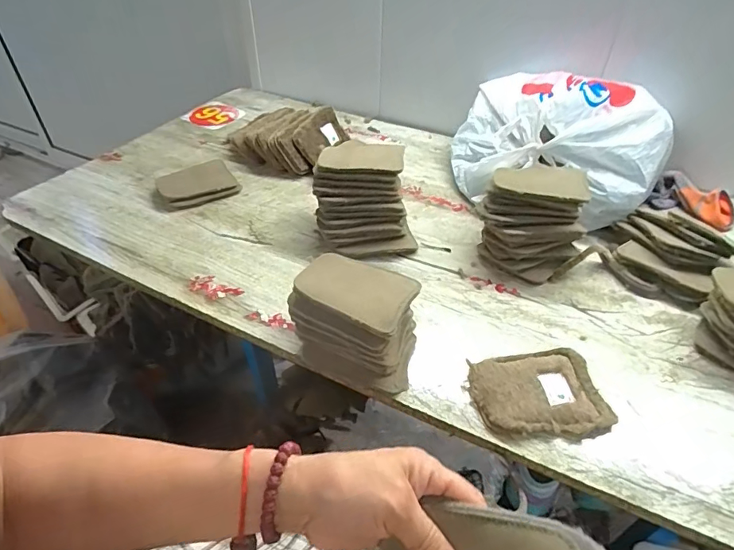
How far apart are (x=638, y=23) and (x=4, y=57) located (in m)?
2.458

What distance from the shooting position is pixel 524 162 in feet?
2.194

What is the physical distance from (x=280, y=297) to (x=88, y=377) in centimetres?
50.8

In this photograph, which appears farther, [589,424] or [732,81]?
[732,81]

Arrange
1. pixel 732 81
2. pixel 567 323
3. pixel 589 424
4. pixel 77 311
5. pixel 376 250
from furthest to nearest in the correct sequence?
pixel 77 311, pixel 732 81, pixel 376 250, pixel 567 323, pixel 589 424

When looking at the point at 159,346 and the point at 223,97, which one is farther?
the point at 223,97

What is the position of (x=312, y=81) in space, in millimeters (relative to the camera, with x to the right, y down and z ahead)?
(-144, -517, 1218)

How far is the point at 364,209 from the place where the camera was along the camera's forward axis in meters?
0.622

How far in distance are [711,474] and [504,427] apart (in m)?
0.188

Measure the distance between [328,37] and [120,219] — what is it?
0.640 metres

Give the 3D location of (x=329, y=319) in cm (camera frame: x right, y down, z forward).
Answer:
(-3.6, 4.3, 44.4)

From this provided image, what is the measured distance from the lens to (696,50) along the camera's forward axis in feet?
2.444

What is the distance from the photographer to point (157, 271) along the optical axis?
614 millimetres

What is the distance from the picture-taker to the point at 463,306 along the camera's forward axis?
573 mm

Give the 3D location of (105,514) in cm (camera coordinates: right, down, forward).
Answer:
(-15.5, 14.2, 27.1)

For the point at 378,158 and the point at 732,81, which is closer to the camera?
the point at 378,158

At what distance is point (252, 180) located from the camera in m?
0.802

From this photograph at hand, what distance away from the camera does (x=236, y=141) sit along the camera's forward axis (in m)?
0.849

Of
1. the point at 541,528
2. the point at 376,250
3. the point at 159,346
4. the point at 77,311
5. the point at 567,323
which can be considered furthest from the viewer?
the point at 77,311

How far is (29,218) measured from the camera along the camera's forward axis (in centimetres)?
70.1

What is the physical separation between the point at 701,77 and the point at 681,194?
20.5 cm

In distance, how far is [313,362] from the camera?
0.497 metres

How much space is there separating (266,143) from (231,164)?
100 millimetres
